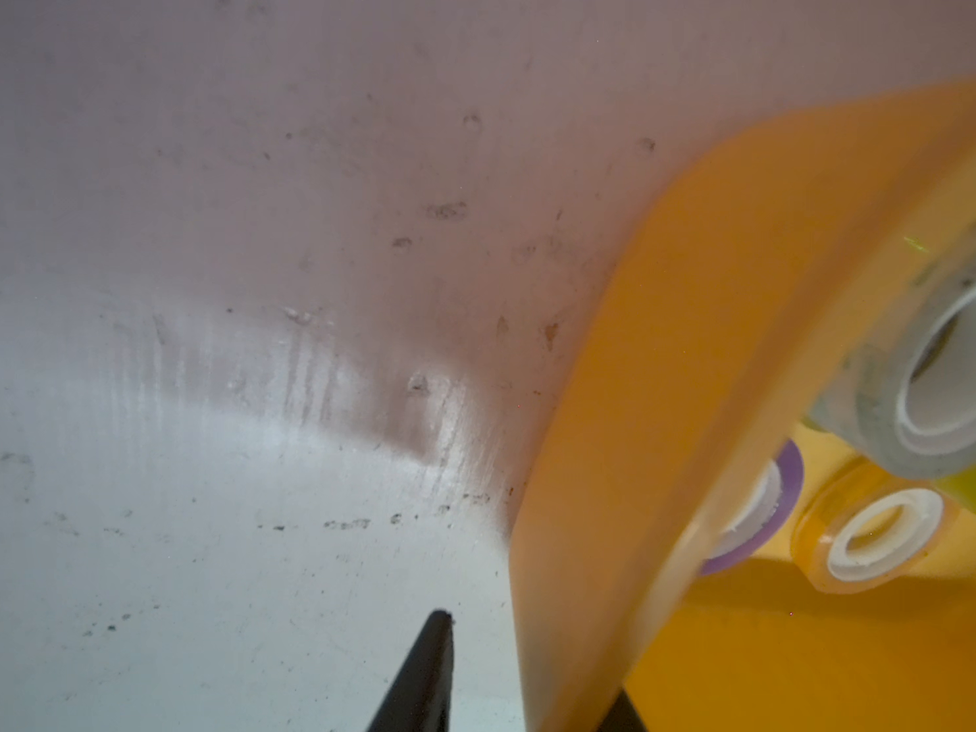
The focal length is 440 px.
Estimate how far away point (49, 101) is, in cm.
7.3
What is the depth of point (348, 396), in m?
0.10
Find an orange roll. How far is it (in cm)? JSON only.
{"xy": [847, 561], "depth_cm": 15.7}
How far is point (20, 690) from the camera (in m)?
0.13
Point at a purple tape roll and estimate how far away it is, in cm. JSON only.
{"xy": [777, 492], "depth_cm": 13.3}
